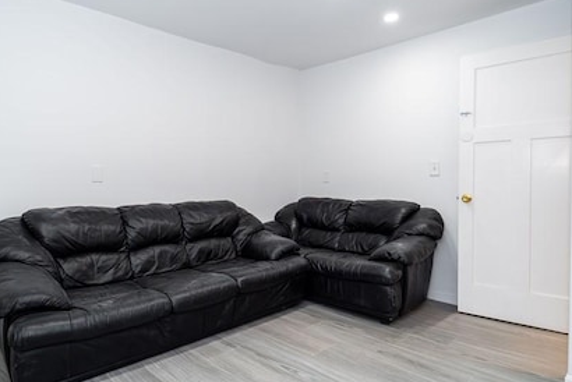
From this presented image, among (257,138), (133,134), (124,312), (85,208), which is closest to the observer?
(124,312)

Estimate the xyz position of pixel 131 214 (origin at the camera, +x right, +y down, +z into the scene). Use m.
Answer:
(-1.32, 0.20, 3.00)

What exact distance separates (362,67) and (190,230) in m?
2.66

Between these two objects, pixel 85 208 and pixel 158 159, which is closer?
pixel 85 208

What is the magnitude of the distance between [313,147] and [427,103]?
1.47 m

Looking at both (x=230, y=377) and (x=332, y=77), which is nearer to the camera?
(x=230, y=377)

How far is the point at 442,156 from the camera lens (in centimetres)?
375

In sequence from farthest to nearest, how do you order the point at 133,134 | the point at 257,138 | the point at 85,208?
the point at 257,138 → the point at 133,134 → the point at 85,208

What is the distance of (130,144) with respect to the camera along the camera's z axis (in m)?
3.26

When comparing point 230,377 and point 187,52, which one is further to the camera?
point 187,52

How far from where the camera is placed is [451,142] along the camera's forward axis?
12.1 feet

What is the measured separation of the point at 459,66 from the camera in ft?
11.7

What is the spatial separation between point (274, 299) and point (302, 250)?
79 cm

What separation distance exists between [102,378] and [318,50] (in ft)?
12.1

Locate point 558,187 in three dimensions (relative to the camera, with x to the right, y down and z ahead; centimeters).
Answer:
(202, -3, 306)

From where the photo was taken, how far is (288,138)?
4.90 metres

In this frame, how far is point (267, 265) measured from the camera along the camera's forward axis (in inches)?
124

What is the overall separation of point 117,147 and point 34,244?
113 cm

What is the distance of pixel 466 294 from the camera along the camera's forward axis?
3427 mm

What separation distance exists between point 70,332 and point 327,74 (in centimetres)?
391

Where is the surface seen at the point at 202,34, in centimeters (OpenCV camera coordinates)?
(-84, -155, 358)

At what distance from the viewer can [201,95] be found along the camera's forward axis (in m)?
3.86

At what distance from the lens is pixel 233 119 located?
4212 mm
